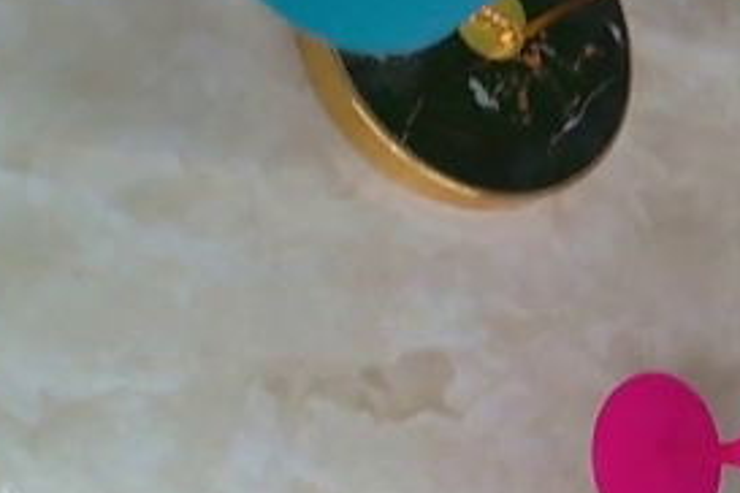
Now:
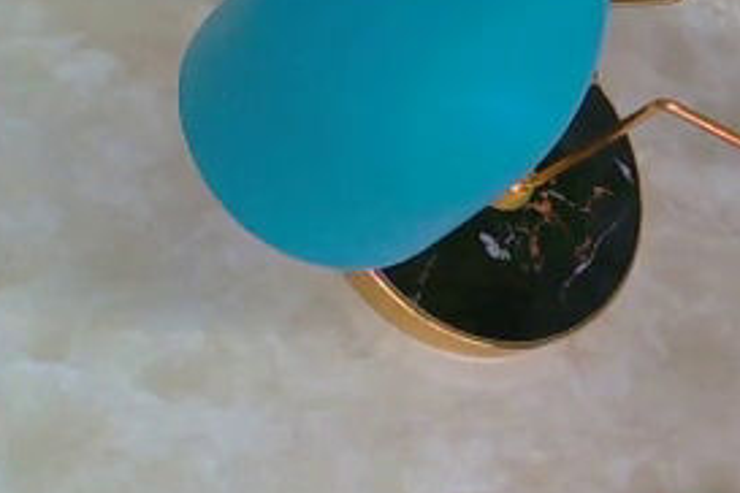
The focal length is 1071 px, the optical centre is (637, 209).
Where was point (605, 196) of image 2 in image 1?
[595, 55]
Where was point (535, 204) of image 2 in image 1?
[525, 57]
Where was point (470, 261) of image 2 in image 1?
[458, 107]
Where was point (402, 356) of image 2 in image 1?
[384, 200]
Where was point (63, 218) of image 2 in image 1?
[33, 23]
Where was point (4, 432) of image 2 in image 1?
out of view
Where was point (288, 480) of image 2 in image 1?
[266, 315]
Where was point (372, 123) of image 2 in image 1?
out of view
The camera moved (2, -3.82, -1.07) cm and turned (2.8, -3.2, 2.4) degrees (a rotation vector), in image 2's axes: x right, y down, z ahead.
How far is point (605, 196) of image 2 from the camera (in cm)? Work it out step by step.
Match in image 1: (595, 55)
Lens distortion: small
Without the rotation = (595, 55) rotated by (-2.8, 3.2, -2.4) degrees = (650, 109)
Shift in y = 109 - 196 = -87 px
Pixels from centre = 109 - 209 = -100 px
Depth = (focal length * move down - pixels from centre * move ahead) / shift = (1071 * (-3.82) - (-100) * (-1.07)) / (-87) = (-4091.22 - 107) / (-87) = -4198.22 / (-87) = 48.3 cm
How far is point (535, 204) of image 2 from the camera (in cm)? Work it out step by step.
Match in image 1: (525, 57)
Lens distortion: small
Without the rotation = (525, 57) rotated by (-2.8, 3.2, -2.4) degrees = (581, 114)
Shift in y = 114 - 204 = -90 px
Pixels from centre = 114 - 209 = -95 px
Depth = (focal length * move down - pixels from centre * move ahead) / shift = (1071 * (-3.82) - (-95) * (-1.07)) / (-90) = (-4091.22 - 101.65) / (-90) = -4192.87 / (-90) = 46.6 cm
